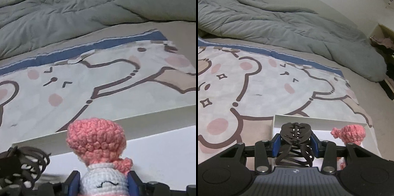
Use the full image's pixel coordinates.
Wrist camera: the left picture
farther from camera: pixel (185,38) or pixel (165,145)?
Pixel (185,38) is farther.

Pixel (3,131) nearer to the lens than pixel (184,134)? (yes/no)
No.

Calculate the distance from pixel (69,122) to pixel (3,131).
It's about 14.8cm.

